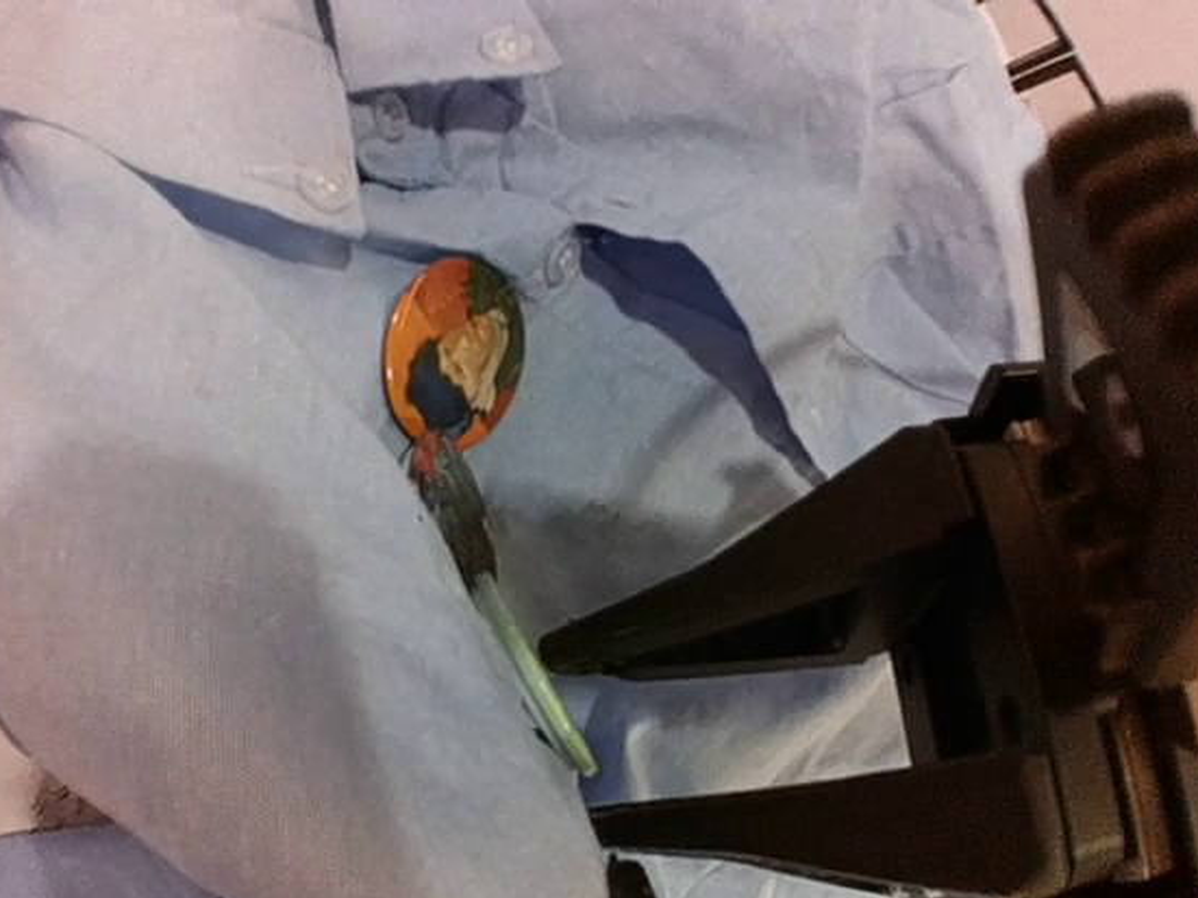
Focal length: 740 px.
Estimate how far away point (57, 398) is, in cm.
8.0
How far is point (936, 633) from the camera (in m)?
0.137
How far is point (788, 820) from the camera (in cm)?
10.1
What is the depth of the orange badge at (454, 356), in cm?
16.8
